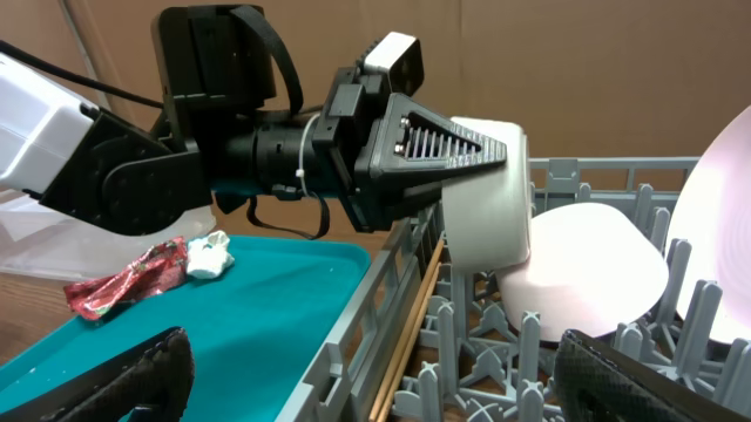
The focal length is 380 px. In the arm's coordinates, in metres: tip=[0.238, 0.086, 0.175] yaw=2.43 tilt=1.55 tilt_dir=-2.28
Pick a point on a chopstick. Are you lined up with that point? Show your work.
Chopstick: at (384, 397)
Spot straight below the gripper: below the picture
Gap right in the picture ≈ -0.012 m
Gap up in the picture ≈ 0.109 m
Picture right, in the arm's axes = (cos(yaw), sin(yaw)) = (cos(2.43), sin(2.43)) = (-0.757, 0.653)
Picture up, in the arm's axes = (-sin(yaw), cos(yaw)) = (-0.653, -0.757)
Move = gap right × picture right + gap up × picture up = -0.012 × (-0.757, 0.653) + 0.109 × (-0.653, -0.757) = (-0.062, -0.090) m
Goal = tip + move = (0.238, 0.086) + (-0.062, -0.090) = (0.176, -0.004) m
Length of the move = √((-0.062)² + (-0.090)²) = 0.109 m
Lined up (within 0.02 m)? 0.109 ≥ 0.02, so no
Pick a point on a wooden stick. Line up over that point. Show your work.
Wooden stick: at (431, 269)
Spot straight below the gripper: below the picture
Gap right in the picture ≈ 0.039 m
Gap up in the picture ≈ 0.261 m
Picture right, in the arm's axes = (cos(yaw), sin(yaw)) = (cos(2.43), sin(2.43)) = (-0.757, 0.653)
Picture up, in the arm's axes = (-sin(yaw), cos(yaw)) = (-0.653, -0.757)
Move = gap right × picture right + gap up × picture up = 0.039 × (-0.757, 0.653) + 0.261 × (-0.653, -0.757) = (-0.200, -0.172) m
Goal = tip + move = (0.238, 0.086) + (-0.200, -0.172) = (0.038, -0.086) m
Length of the move = √((-0.200)² + (-0.172)²) = 0.264 m
Lined up before moving (within 0.02 m)? 0.264 ≥ 0.02, so no
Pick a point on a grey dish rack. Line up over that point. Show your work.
Grey dish rack: at (332, 396)
Spot straight below the gripper: below the picture
Gap right in the picture ≈ -0.036 m
Gap up in the picture ≈ 0.074 m
Picture right, in the arm's axes = (cos(yaw), sin(yaw)) = (cos(2.43), sin(2.43)) = (-0.757, 0.653)
Picture up, in the arm's axes = (-sin(yaw), cos(yaw)) = (-0.653, -0.757)
Move = gap right × picture right + gap up × picture up = -0.036 × (-0.757, 0.653) + 0.074 × (-0.653, -0.757) = (-0.021, -0.080) m
Goal = tip + move = (0.238, 0.086) + (-0.021, -0.080) = (0.217, 0.006) m
Length of the move = √((-0.021)² + (-0.080)²) = 0.083 m
Lined up before moving (within 0.02 m)? 0.083 ≥ 0.02, so no
